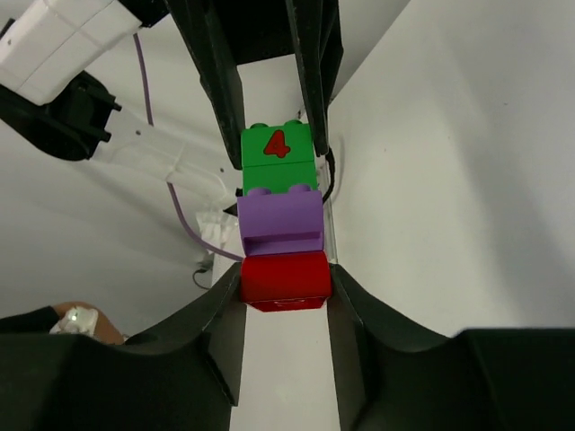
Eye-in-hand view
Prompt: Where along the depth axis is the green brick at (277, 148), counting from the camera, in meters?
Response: ~0.154 m.

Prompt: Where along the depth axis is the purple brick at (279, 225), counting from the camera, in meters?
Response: ~0.131 m.

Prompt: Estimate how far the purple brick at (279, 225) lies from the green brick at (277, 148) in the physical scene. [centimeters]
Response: ~4.1 cm.

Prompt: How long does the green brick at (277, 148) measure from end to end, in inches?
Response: ~1.2 in.

